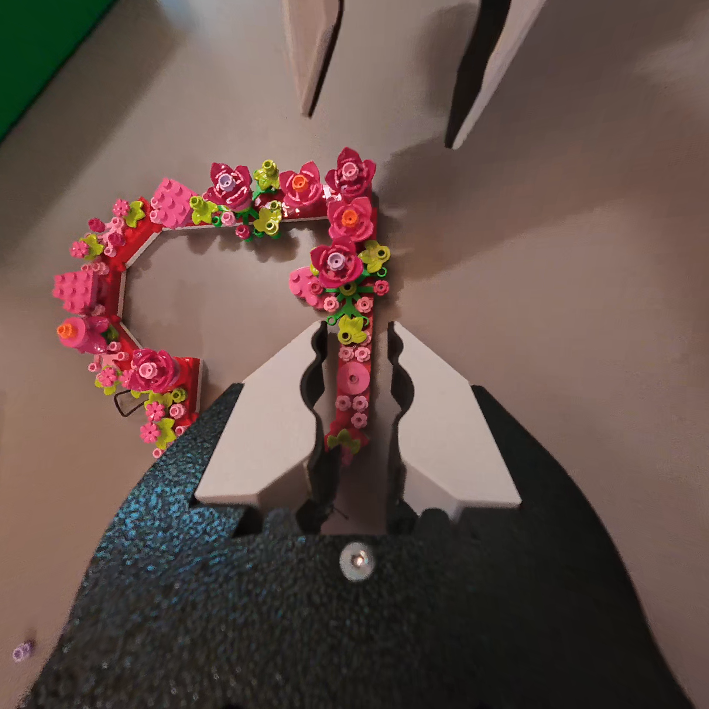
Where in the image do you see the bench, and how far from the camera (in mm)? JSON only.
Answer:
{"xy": [537, 268], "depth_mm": 148}

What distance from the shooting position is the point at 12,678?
0.162 metres

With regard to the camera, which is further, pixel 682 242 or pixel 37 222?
pixel 37 222

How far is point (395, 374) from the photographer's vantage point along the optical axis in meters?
0.105

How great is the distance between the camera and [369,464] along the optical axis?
0.148 metres

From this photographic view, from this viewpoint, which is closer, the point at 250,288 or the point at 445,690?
the point at 445,690

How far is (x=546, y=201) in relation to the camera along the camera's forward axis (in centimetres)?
15.1

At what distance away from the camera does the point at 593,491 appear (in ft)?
0.436

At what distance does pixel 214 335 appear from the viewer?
0.554 ft

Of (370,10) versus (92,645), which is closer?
(92,645)

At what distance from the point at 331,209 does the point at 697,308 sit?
0.569 feet

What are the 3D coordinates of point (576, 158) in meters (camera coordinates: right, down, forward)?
(0.113, -0.100, 0.151)

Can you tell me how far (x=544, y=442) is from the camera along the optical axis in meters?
0.138

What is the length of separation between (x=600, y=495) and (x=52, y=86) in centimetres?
41.4

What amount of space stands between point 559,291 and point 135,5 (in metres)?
0.333

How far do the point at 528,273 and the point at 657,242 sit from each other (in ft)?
0.194

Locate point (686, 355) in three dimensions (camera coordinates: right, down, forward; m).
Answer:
(0.149, 0.001, 0.134)

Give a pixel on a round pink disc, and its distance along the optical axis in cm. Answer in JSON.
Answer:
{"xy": [353, 379], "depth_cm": 14.5}

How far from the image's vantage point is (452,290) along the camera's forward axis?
0.501 feet
